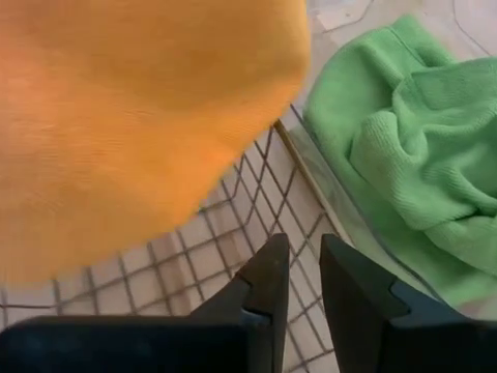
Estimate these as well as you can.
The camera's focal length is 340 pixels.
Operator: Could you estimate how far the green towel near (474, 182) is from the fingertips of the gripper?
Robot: That's about 0.160 metres.
